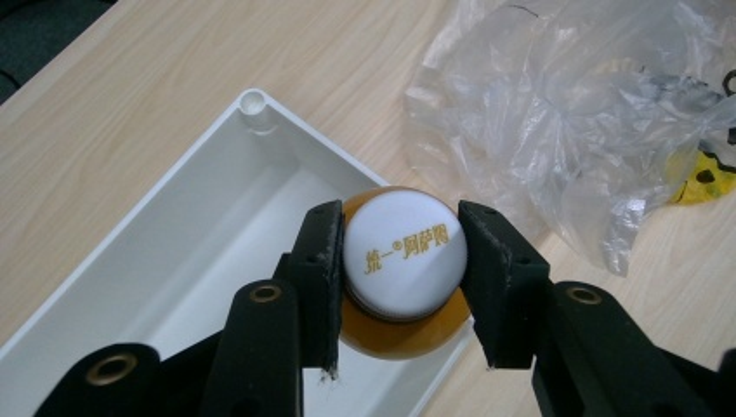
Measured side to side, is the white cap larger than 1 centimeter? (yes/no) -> yes
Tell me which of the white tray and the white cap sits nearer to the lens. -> the white cap
